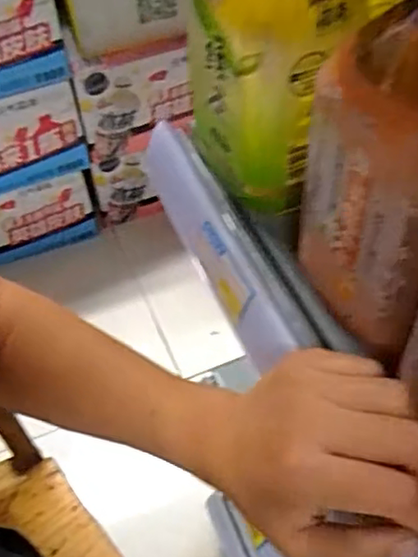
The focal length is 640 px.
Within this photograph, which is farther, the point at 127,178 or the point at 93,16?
the point at 127,178

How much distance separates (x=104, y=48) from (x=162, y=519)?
36.69 inches

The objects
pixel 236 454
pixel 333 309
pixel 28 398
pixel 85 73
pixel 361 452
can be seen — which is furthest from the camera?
pixel 85 73

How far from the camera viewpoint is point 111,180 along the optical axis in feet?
4.959

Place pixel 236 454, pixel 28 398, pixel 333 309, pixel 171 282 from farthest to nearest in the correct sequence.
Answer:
pixel 171 282 > pixel 28 398 > pixel 333 309 > pixel 236 454

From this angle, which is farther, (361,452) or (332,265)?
(332,265)

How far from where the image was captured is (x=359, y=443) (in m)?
0.270

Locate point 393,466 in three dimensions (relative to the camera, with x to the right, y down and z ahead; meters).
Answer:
(0.076, 0.078, 0.265)

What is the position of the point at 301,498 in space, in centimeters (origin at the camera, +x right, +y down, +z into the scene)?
(4.0, 9.4, 27.4)

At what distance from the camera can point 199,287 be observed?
4.673 ft

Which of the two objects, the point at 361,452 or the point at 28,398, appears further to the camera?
the point at 28,398

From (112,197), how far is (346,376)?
1.330 meters

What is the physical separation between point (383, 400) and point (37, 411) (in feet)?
0.715

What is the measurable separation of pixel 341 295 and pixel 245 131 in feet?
0.359

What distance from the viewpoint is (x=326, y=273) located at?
33.9 cm

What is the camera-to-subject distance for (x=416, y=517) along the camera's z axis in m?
0.259

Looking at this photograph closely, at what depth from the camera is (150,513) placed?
1139mm

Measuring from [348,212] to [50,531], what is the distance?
555mm

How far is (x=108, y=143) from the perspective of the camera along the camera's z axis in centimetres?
139.9

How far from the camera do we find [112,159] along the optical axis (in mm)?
1444

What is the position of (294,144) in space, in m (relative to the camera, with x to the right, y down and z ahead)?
(0.048, -0.075, 0.361)

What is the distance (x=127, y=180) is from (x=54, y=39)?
41.1cm

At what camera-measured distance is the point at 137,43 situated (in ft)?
4.360
